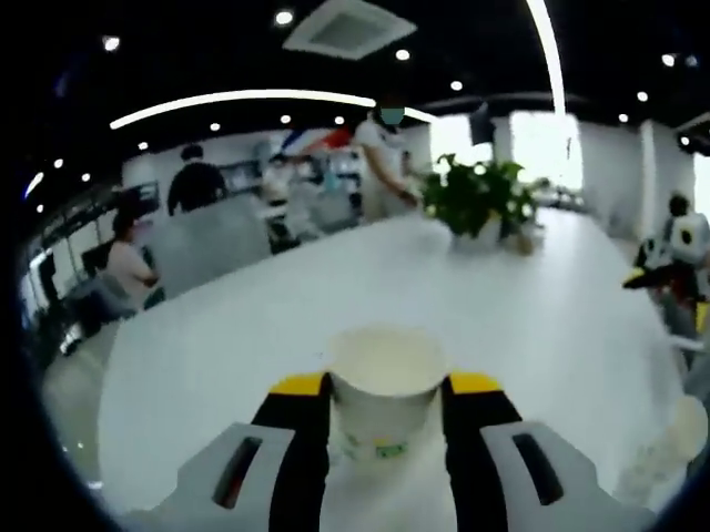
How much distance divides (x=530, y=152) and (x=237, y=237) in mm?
5446

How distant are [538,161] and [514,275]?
5063mm

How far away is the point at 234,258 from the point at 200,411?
664mm

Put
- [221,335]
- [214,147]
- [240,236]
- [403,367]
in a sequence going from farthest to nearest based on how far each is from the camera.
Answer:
[214,147] > [240,236] > [221,335] > [403,367]

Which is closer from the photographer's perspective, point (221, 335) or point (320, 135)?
point (221, 335)

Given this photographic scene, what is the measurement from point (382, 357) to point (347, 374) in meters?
0.02

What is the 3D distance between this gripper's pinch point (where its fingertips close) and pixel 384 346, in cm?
1.7

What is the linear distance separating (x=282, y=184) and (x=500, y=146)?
459.4 cm

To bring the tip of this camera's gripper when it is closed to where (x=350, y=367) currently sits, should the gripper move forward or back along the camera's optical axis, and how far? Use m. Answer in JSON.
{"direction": "back", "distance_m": 0.027}

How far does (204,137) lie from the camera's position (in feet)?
10.07

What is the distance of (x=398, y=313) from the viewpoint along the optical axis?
0.43m

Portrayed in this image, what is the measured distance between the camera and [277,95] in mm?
2523

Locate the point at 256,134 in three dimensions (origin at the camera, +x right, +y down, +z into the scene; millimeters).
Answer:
(-2584, -2917, 3882)

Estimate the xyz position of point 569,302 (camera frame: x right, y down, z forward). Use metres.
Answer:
(0.405, 0.063, 0.380)

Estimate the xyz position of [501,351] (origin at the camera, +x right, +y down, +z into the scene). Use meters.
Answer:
(0.182, 0.117, 0.302)

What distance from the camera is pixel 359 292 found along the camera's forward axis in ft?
1.72

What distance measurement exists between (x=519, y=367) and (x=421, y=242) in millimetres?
616

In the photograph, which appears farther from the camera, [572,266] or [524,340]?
[572,266]

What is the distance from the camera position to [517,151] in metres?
4.02

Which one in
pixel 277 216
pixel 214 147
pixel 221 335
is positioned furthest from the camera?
pixel 214 147

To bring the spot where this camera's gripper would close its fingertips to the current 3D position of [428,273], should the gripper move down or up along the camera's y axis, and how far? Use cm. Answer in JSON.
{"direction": "up", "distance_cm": 4.9}

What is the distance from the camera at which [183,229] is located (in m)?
0.60

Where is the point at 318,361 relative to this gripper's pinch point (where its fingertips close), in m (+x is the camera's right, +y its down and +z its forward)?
(-0.087, 0.082, 0.202)

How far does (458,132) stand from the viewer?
15.531 feet

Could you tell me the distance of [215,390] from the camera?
256 mm

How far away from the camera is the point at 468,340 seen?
33.9cm

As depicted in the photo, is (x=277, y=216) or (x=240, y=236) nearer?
(x=240, y=236)
